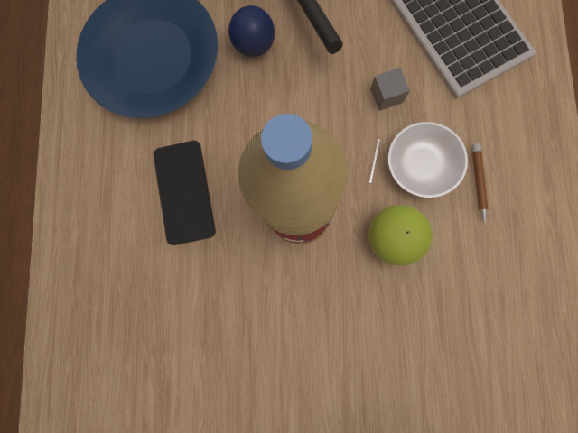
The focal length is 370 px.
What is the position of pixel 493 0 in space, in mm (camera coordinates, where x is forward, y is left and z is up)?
(533, -298, 315)

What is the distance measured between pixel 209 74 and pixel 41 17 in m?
1.385

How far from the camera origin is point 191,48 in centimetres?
56.3

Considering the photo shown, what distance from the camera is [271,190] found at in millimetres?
257

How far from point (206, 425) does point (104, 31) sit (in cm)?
59.8

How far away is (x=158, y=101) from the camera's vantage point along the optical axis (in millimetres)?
547

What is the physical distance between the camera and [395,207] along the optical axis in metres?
0.464

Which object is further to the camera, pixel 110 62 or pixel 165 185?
pixel 110 62

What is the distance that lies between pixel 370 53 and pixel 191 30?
10.82 inches

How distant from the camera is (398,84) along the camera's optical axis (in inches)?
19.79

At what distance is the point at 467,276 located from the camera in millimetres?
499

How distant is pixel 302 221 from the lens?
282 millimetres

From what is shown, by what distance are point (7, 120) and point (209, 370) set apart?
143.6 cm

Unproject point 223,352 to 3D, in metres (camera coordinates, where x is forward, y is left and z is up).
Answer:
(0.503, 0.090, -0.186)

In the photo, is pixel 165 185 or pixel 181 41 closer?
pixel 165 185

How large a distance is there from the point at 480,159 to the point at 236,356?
433mm

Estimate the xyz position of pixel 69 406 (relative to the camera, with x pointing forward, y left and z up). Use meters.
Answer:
(0.504, 0.301, -0.261)

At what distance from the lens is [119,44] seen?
57.0 centimetres

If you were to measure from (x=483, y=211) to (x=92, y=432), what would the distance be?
2.004 feet

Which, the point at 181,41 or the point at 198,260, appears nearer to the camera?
the point at 198,260

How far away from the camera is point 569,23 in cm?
132.8
